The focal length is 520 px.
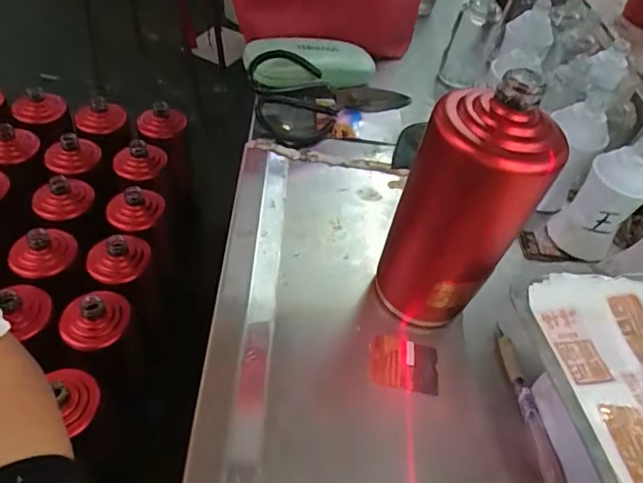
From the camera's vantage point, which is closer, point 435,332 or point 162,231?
point 435,332

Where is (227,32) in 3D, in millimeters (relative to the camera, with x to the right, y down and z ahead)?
(-280, -622, 1549)

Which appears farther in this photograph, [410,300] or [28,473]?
[410,300]

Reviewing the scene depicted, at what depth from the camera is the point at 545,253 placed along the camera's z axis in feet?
1.624

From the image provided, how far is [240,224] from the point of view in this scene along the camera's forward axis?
428 millimetres

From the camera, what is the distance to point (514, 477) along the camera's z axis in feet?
1.112

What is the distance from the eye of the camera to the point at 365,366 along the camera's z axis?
0.374 metres

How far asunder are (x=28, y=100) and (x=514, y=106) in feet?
2.499

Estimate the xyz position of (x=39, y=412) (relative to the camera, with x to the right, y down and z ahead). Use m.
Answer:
(-0.161, 0.097, 0.296)

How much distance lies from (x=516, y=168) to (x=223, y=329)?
8.81 inches

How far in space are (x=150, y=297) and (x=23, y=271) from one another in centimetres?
15.9

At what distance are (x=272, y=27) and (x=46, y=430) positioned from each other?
1.840ft

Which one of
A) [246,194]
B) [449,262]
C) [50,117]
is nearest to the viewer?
[449,262]

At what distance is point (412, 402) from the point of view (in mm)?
360

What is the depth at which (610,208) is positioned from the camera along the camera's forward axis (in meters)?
0.449

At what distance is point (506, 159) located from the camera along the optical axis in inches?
11.69

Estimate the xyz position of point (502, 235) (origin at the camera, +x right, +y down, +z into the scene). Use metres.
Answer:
(0.117, -0.004, 0.335)

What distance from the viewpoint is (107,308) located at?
0.599 meters

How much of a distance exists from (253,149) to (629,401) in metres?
0.364

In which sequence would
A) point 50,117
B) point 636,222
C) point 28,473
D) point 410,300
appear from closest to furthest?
point 28,473 < point 410,300 < point 636,222 < point 50,117

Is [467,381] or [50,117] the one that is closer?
[467,381]

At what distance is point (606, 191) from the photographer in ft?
1.465

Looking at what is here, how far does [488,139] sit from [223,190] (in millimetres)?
733
